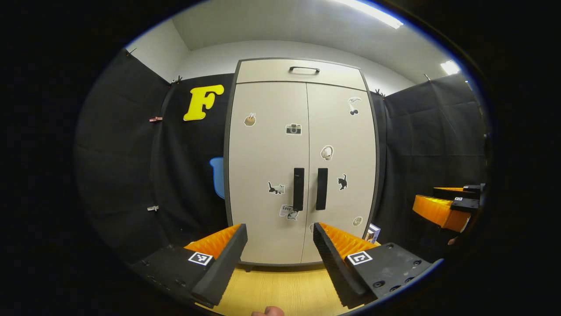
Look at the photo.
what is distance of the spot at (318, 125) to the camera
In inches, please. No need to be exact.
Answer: 17
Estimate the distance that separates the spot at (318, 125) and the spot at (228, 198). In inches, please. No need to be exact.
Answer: 16
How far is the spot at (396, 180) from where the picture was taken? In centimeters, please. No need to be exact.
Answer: 60
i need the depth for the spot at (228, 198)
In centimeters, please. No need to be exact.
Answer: 42
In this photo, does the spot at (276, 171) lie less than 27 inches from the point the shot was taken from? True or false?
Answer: True
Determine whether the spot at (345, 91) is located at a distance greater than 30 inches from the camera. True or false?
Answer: False
